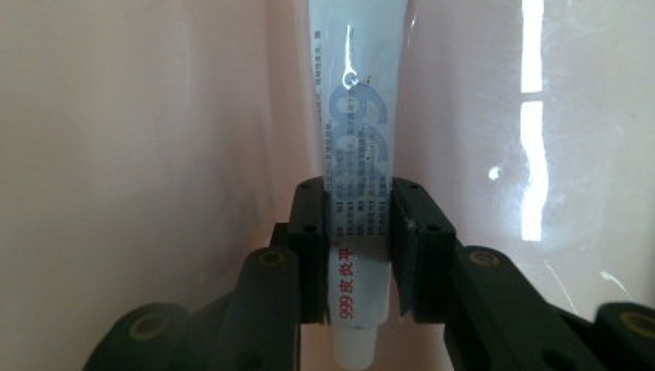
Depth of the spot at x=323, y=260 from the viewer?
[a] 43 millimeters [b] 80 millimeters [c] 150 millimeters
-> b
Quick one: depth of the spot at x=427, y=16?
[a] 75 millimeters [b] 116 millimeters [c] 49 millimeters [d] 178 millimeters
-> b
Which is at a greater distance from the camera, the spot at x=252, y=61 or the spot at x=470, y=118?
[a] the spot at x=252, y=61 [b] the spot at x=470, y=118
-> a
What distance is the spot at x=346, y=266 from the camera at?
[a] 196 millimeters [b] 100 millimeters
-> b
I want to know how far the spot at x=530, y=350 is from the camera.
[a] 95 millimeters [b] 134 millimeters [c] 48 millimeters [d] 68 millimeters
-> c
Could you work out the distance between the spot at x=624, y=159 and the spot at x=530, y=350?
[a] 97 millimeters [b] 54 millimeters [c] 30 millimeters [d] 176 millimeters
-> a
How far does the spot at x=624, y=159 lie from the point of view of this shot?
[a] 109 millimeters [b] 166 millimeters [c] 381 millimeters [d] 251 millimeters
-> a
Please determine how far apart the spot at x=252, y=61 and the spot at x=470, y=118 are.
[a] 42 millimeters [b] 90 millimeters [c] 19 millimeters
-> b
